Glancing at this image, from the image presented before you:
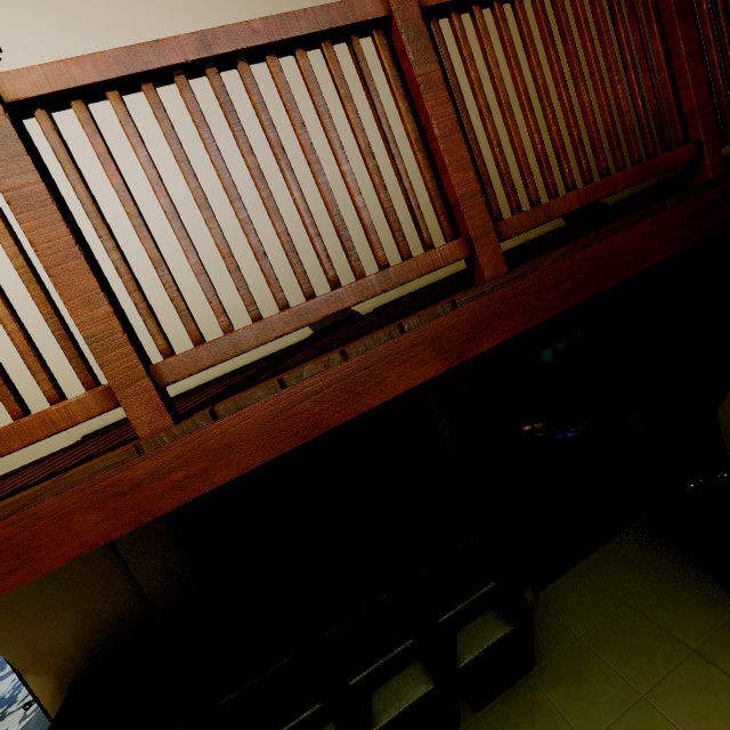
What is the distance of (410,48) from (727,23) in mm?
1488

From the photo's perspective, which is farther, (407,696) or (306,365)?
(407,696)

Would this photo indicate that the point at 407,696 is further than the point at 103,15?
Yes

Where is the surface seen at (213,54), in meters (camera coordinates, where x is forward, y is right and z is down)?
(0.98, -0.40, -0.83)

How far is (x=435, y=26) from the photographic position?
117 centimetres

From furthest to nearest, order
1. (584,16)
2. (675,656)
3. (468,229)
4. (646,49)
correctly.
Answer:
(675,656) → (646,49) → (584,16) → (468,229)

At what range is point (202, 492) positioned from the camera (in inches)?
40.3

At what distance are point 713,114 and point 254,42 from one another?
1.80 meters

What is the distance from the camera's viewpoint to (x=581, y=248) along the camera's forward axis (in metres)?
1.34

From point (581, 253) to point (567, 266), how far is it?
8cm

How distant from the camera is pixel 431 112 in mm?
1149

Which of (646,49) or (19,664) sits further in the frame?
(19,664)

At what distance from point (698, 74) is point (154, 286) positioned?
9.33ft

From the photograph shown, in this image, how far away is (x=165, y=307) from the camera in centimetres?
230

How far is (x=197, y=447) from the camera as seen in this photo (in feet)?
3.32

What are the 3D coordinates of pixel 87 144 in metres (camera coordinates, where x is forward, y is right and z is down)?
(2.13, -1.62, -1.29)

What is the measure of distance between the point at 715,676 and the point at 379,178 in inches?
144

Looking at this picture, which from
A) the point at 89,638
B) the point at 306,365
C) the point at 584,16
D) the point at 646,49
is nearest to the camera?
the point at 306,365

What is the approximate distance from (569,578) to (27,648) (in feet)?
13.6

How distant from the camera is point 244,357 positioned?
8.04 ft

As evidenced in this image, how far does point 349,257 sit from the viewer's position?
1.14 metres

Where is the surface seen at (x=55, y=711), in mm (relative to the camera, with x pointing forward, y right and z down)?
(2262, -1919, 2145)

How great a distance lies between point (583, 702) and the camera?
99.5 inches
